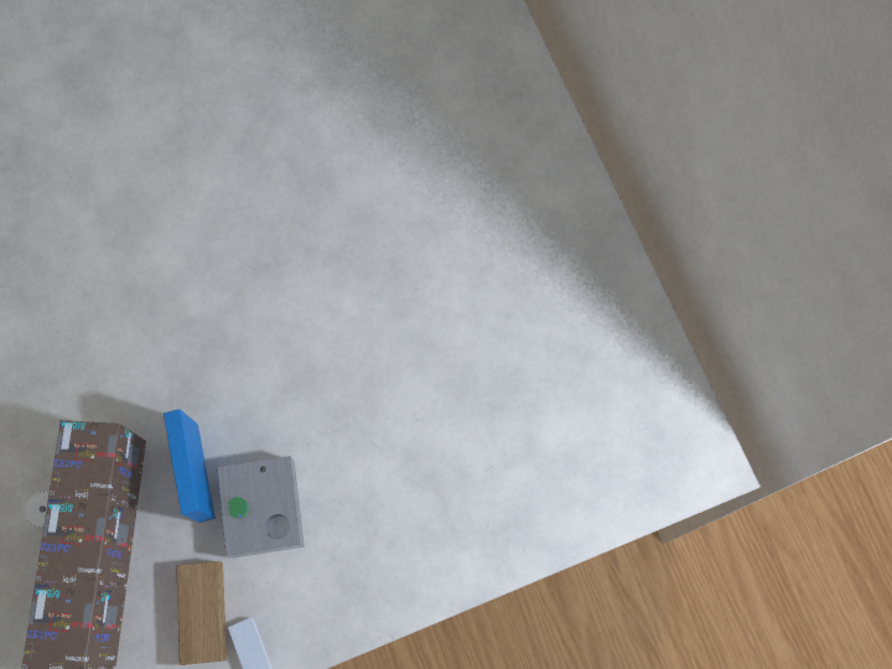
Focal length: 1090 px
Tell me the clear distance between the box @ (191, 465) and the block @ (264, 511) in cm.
1.3 cm
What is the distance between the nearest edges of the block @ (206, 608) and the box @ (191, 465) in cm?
4.2 cm
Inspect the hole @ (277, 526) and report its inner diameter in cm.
2.5 cm
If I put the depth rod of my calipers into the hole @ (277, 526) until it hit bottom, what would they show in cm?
1.7 cm
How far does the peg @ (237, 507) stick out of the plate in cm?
1.0 cm
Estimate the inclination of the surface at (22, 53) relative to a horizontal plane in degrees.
0°
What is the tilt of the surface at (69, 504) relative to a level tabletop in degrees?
0°
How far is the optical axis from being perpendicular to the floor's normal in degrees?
74°
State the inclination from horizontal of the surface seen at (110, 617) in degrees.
90°
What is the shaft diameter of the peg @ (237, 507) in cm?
2.0 cm
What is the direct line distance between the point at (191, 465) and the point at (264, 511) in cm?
8.7 cm
